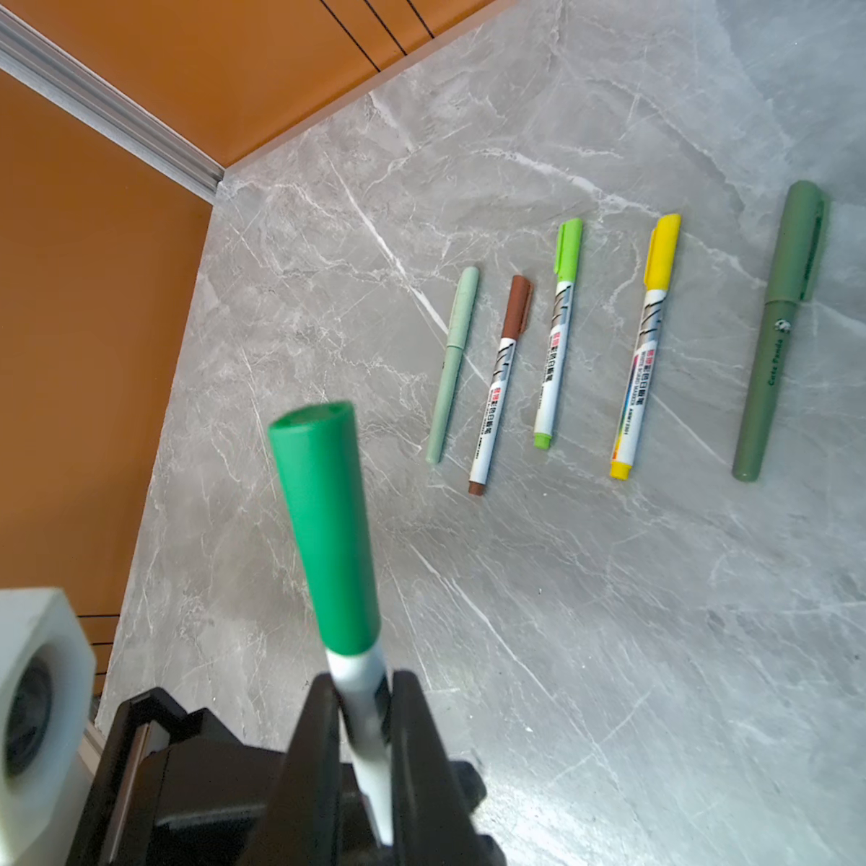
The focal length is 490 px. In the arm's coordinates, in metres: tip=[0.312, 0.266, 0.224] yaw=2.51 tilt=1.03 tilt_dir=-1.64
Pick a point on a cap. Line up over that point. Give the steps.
Cap: at (327, 525)
Where the gripper would land: (650, 646)
Gap right in the picture ≈ 0.018 m, ignoring height (the point only appears left of the landing spot because of the viewpoint)
Gap up in the picture ≈ 0.027 m
Picture right, in the arm's axes = (cos(yaw), sin(yaw)) = (cos(2.51), sin(2.51)) = (-0.807, 0.590)
Picture up, in the arm's axes = (-sin(yaw), cos(yaw)) = (-0.590, -0.807)
Move = gap right * picture right + gap up * picture up = 0.018 * (-0.807, 0.590) + 0.027 * (-0.590, -0.807) = (-0.030, -0.011) m
Goal = tip + move = (0.312, 0.266) + (-0.030, -0.011) = (0.282, 0.255) m
Distance to move = sqrt((-0.030)^2 + (-0.011)^2) = 0.032 m
Lined up before moving (within 0.02 m)? 0.032 >= 0.02, so no
